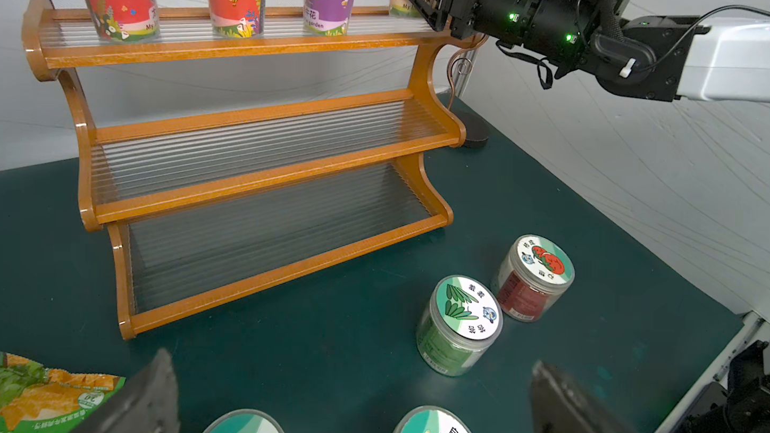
With the gripper as reference, the jar near (461, 319) sits to the right.
Depth-wise, along the approach, the jar near (461, 319) lies in front of the fingers by 9.2 in.
